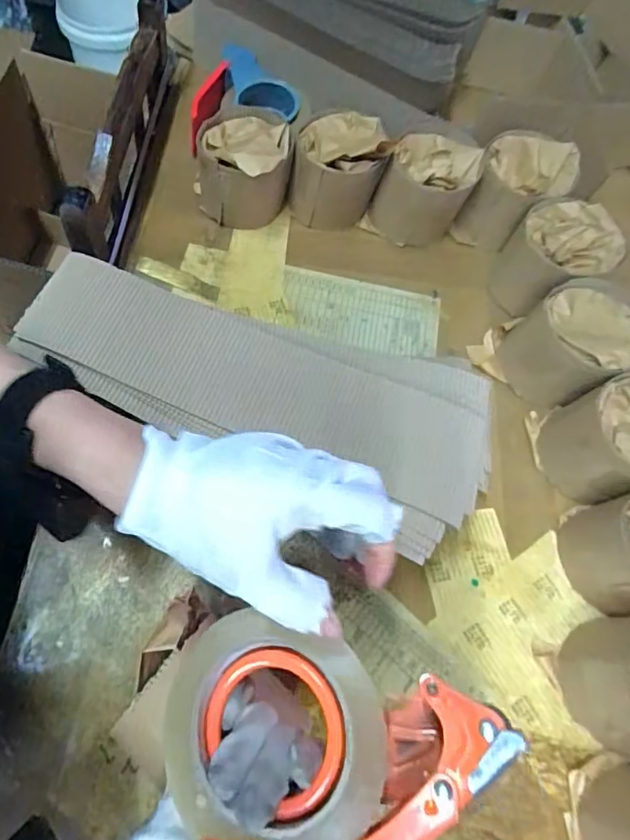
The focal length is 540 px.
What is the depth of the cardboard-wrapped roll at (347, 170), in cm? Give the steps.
Opposite edges: (341, 111), (341, 230)
True span ≈ 14.0 cm
Apparent span = 230 - 111 = 119 px
Depth = focal length · true span / apparent span = 540 · 14.0 / 119 = 63.5 cm
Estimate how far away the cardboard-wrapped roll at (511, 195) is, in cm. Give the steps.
Opposite edges: (545, 135), (492, 251)
True span ≈ 14.7 cm
Apparent span = √((545 - 492)² + (251 - 135)²) = 128 px
Depth = focal length · true span / apparent span = 540 · 14.7 / 128 = 62.0 cm
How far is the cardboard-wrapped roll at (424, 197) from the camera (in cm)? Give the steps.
Opposite edges: (447, 136), (402, 246)
True span ≈ 13.7 cm
Apparent span = √((447 - 402)² + (246 - 136)²) = 119 px
Depth = focal length · true span / apparent span = 540 · 13.7 / 119 = 62.2 cm
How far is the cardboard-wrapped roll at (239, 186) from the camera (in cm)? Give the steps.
Opposite edges: (231, 91), (231, 229)
True span ≈ 16.0 cm
Apparent span = 229 - 91 = 138 px
Depth = focal length · true span / apparent span = 540 · 16.0 / 138 = 62.6 cm
